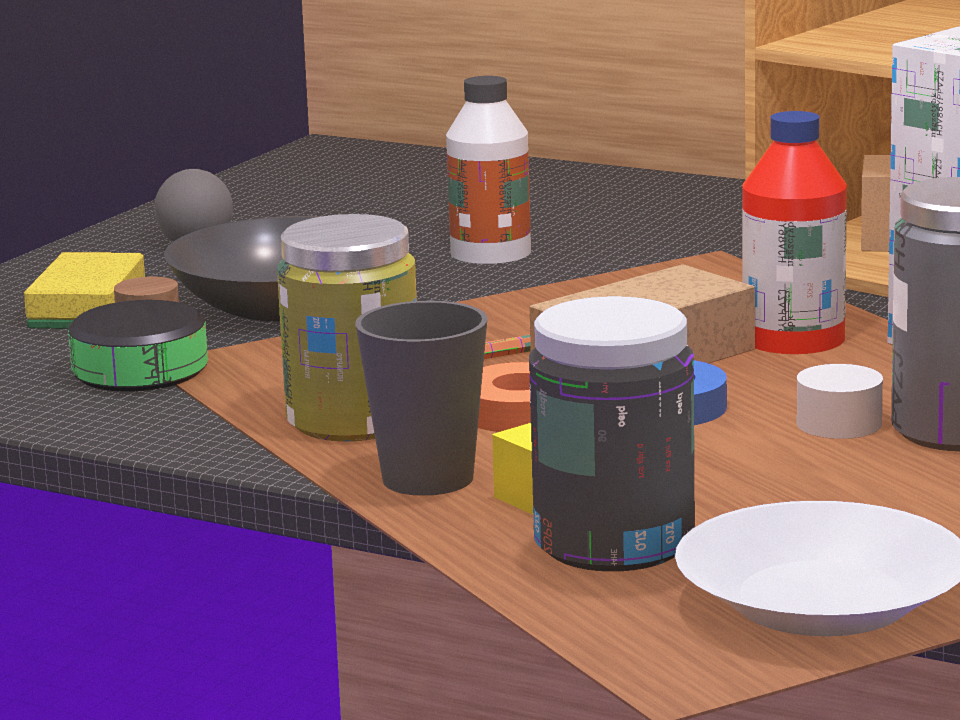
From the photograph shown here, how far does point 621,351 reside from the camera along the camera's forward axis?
1.321 m

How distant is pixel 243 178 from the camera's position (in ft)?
7.018

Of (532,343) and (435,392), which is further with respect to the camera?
(532,343)

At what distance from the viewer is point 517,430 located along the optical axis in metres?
1.456

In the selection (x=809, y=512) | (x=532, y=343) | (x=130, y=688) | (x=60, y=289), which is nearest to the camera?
(x=809, y=512)

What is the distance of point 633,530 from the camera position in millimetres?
1348

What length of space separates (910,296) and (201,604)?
2210 mm

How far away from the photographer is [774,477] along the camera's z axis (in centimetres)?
147.8

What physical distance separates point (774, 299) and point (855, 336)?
7.1 centimetres

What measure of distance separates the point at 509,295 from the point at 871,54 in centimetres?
28.9

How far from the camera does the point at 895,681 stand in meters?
2.169

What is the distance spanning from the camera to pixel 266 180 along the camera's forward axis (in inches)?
83.88

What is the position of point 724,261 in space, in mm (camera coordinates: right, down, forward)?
(170, -69, 1872)

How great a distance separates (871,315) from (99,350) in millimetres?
498

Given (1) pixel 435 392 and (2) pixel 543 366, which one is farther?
(1) pixel 435 392

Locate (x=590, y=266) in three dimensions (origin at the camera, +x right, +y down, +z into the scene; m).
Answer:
(0.077, -0.065, 1.877)

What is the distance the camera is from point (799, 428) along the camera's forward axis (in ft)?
5.081
